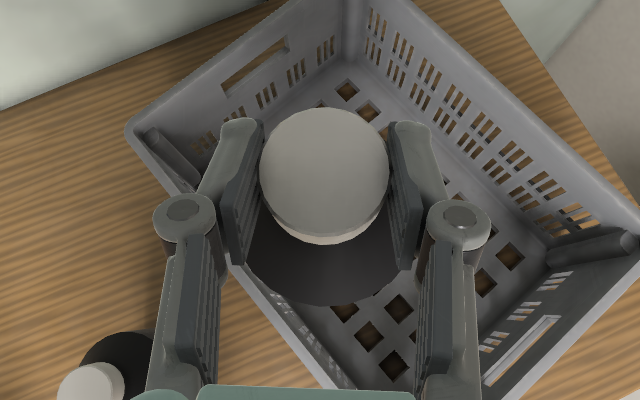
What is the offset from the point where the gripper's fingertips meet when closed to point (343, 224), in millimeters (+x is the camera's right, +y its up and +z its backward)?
(6, -16, 11)

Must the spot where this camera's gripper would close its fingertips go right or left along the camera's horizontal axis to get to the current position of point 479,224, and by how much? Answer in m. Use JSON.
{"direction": "right", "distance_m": 0.036}

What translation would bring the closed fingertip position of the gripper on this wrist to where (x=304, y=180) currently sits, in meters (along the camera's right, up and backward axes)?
(-0.006, -0.002, 0.008)

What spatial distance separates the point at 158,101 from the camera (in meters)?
0.398

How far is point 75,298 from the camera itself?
0.523 m

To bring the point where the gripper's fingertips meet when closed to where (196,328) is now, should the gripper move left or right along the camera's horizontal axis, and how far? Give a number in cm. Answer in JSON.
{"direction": "left", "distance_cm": 2.5}

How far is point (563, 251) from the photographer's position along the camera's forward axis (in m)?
0.465

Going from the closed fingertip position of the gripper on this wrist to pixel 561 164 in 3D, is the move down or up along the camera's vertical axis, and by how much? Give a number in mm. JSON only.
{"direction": "up", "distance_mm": 24}

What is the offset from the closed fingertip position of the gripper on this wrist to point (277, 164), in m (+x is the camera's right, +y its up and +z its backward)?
(-0.014, 0.003, 0.006)

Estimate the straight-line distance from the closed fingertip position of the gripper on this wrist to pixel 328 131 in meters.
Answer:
0.014

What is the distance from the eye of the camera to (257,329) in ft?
1.667

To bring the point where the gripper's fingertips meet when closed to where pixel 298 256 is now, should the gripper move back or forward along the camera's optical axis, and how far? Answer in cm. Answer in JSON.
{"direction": "forward", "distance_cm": 2.4}

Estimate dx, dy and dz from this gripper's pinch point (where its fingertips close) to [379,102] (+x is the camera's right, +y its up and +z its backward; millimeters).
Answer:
(78, 122, -428)

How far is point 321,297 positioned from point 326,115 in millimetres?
77

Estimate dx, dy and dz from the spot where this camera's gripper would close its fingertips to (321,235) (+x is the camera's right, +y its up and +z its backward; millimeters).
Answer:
(-1, -19, 11)

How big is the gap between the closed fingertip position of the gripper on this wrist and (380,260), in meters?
0.051

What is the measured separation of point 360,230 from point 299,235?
0.065 ft

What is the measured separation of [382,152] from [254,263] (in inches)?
3.07

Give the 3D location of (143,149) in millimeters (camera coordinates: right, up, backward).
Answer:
(-162, 46, -386)

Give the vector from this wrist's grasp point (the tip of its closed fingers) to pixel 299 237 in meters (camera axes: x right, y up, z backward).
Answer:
(-0.008, -0.021, -0.002)
